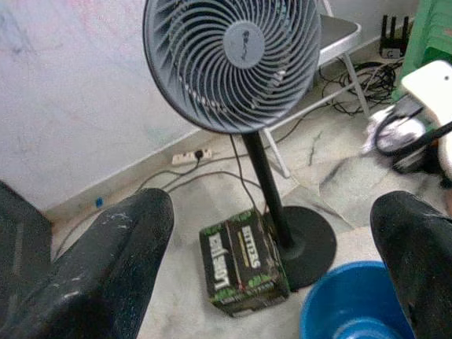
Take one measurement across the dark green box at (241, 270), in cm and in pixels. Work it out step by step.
True size ≈ 25.5 cm
Opposite edges: (225, 221), (255, 310)
Size in pixels = √((255 − 225)² + (310 − 221)²) = 94 px
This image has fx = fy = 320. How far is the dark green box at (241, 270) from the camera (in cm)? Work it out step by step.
Depth = focal length × true size / size in pixels = 320 × 25.5 / 94 = 86.8 cm
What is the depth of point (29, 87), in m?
1.01
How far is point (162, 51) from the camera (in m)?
0.42
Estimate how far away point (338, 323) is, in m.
0.79
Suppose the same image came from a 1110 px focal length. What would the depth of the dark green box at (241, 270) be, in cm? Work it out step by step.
Depth = focal length × true size / size in pixels = 1110 × 25.5 / 94 = 301.1 cm
